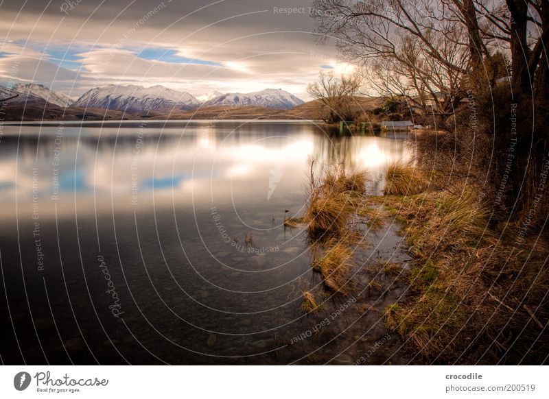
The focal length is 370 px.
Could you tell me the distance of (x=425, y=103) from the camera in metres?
13.9

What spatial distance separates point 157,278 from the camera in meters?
7.34

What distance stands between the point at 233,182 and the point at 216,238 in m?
7.62

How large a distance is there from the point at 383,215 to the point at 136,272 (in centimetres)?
757

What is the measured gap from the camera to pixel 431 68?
41.6ft

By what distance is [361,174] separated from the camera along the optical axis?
612 inches

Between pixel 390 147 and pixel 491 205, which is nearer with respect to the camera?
pixel 491 205

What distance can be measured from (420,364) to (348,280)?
8.02 ft

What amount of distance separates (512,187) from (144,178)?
48.6ft

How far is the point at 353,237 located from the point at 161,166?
1487 cm

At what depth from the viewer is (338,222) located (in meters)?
10.5

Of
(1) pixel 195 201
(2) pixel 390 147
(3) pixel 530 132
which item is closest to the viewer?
(3) pixel 530 132

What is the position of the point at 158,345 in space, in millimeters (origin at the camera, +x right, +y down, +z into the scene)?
(-1710, 2157, 5406)

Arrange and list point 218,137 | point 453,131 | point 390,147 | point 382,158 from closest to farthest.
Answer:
point 453,131
point 382,158
point 390,147
point 218,137

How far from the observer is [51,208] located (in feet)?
38.6

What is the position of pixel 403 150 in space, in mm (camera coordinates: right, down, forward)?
(10144, -3868, 28812)

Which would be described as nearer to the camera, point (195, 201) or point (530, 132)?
point (530, 132)

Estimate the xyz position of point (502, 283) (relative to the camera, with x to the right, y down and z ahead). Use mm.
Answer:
(3856, 1421, 6176)

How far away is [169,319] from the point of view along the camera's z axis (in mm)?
6035

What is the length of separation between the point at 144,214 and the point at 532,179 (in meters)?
10.3

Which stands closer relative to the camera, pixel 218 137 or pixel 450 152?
pixel 450 152

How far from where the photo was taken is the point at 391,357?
514cm

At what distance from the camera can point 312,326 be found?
5914 mm
